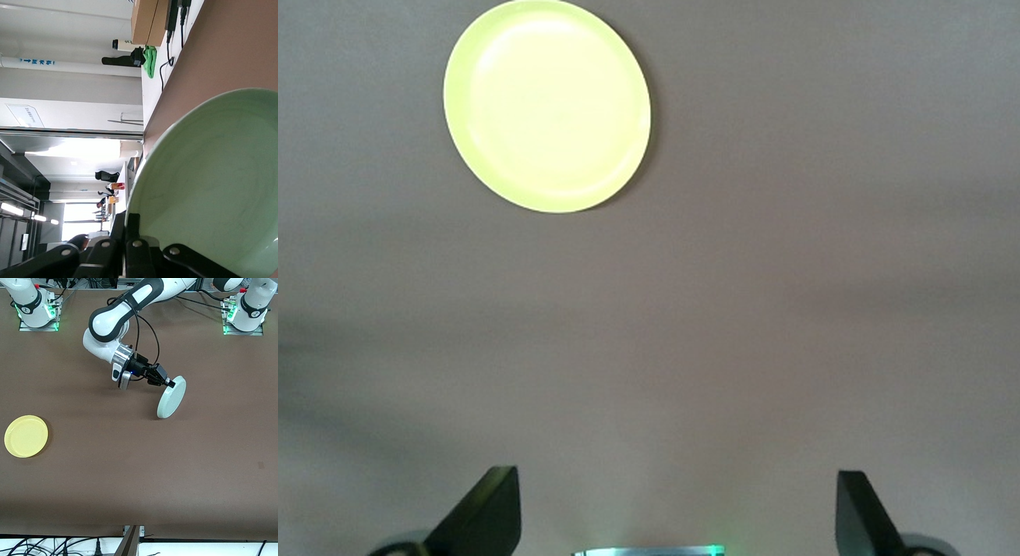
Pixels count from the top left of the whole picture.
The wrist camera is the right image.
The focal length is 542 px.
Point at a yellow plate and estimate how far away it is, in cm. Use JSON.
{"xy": [545, 105], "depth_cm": 49.5}
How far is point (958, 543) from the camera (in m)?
0.702
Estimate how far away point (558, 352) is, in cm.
59.1
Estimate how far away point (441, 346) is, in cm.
58.7
